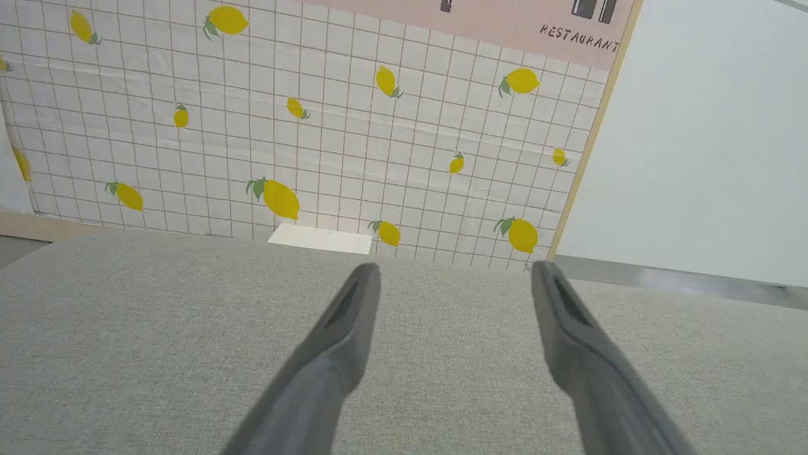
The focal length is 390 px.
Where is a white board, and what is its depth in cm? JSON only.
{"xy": [770, 111], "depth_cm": 102.2}
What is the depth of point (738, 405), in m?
0.317
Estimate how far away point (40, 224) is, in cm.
90.6
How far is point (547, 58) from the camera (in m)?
0.802
